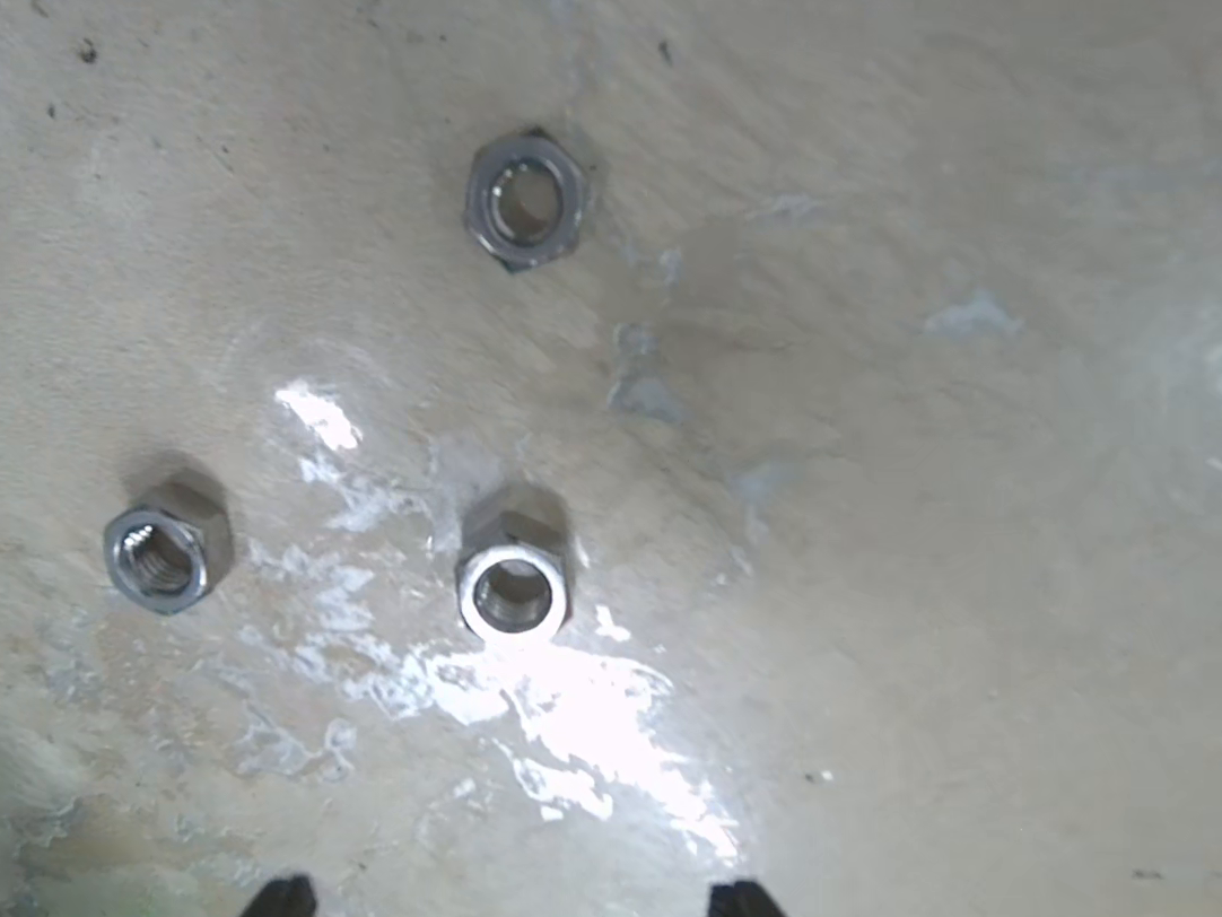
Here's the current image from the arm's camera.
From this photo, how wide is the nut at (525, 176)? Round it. Something like 0.02 meters.
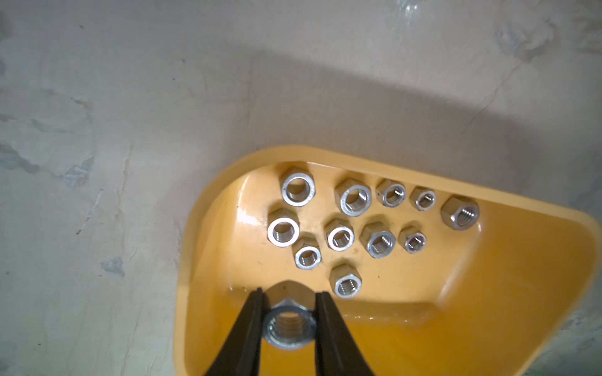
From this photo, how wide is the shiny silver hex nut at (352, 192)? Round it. Something like 0.03 meters.
